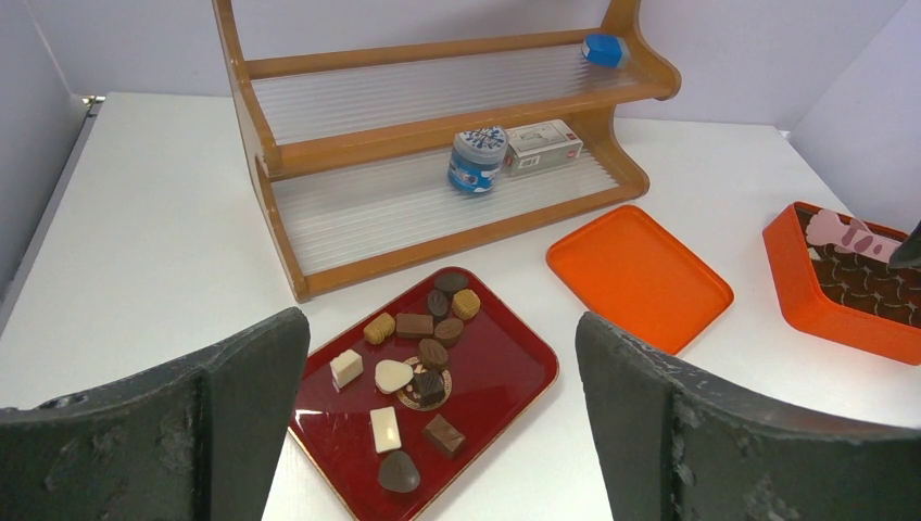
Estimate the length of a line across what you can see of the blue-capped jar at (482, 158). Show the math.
Physical size ~ 6.0 cm
Edge pixels: (452, 152), (501, 163)
Size in pixels = sqrt((501 - 452)**2 + (163 - 152)**2) = 50 px
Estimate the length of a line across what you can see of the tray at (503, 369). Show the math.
Physical size ~ 23.9 cm
Edge pixels: (323, 475), (501, 302)
Size in pixels = sqrt((501 - 323)**2 + (475 - 302)**2) = 248 px
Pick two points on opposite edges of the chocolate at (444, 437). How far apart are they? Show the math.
Physical size ~ 3.3 cm
Edge pixels: (429, 423), (458, 449)
Size in pixels = sqrt((458 - 429)**2 + (449 - 423)**2) = 39 px
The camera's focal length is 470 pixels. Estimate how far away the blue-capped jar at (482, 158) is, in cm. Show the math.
Depth = focal length * physical size / size in pixels = 470 * 6.0 / 50 = 56.4 cm
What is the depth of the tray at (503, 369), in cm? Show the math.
Depth = focal length * physical size / size in pixels = 470 * 23.9 / 248 = 45.3 cm
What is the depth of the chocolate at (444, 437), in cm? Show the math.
Depth = focal length * physical size / size in pixels = 470 * 3.3 / 39 = 39.8 cm
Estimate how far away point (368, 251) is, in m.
0.528
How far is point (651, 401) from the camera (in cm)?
9.2
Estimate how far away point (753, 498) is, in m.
0.061
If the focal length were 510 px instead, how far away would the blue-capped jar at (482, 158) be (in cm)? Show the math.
Depth = focal length * physical size / size in pixels = 510 * 6.0 / 50 = 61.2 cm
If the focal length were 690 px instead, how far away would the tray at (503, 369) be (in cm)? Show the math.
Depth = focal length * physical size / size in pixels = 690 * 23.9 / 248 = 66.5 cm
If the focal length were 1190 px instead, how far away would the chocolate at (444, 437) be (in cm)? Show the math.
Depth = focal length * physical size / size in pixels = 1190 * 3.3 / 39 = 100.7 cm
